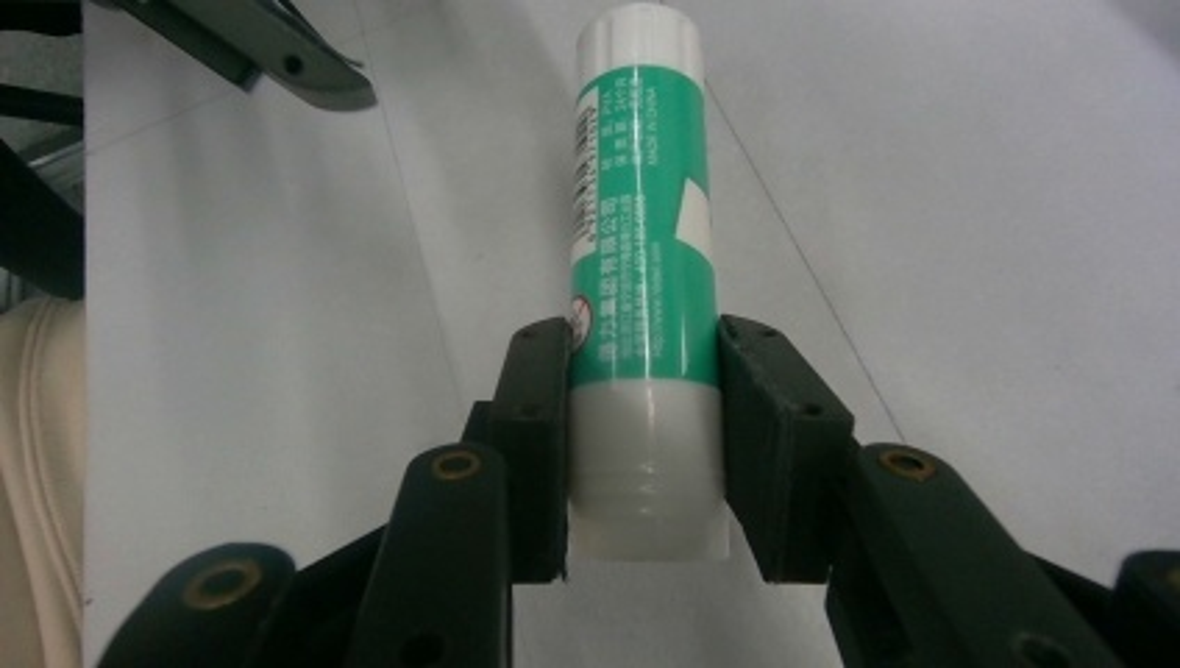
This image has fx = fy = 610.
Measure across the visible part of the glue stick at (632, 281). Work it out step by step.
Physical size ≈ 1.9 cm
Edges: (574, 281), (713, 281)
Size in pixels = 713 − 574 = 139 px
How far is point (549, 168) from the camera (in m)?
0.169
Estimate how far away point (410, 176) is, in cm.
17.7
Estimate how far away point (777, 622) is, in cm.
12.3
